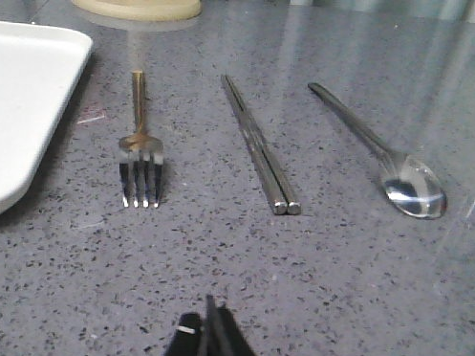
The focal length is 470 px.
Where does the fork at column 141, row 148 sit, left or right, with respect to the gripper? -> For the fork at column 141, row 148, it's left.
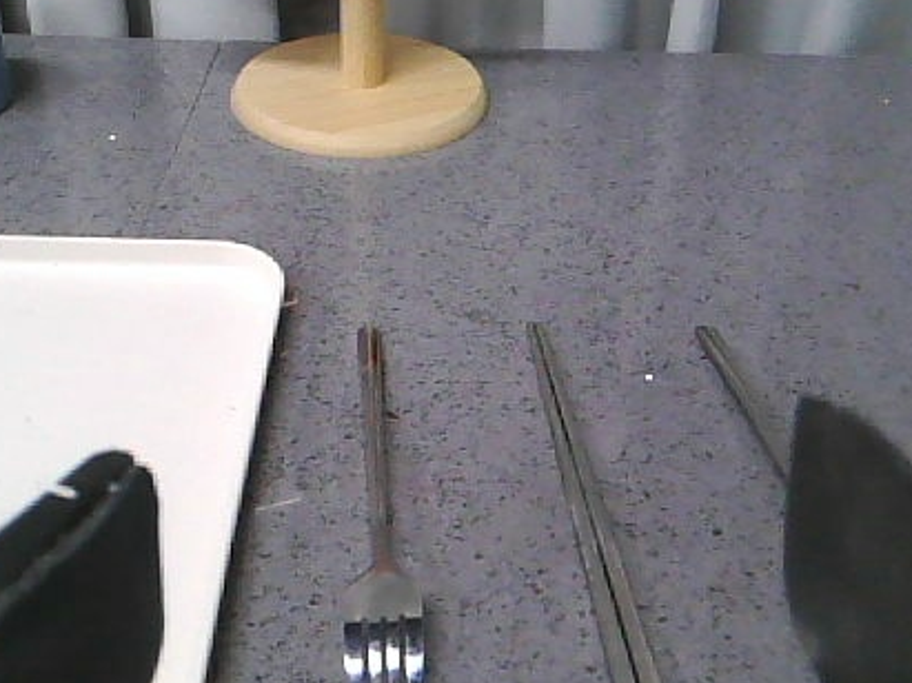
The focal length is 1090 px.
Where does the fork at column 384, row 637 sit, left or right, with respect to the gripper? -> For the fork at column 384, row 637, it's left.
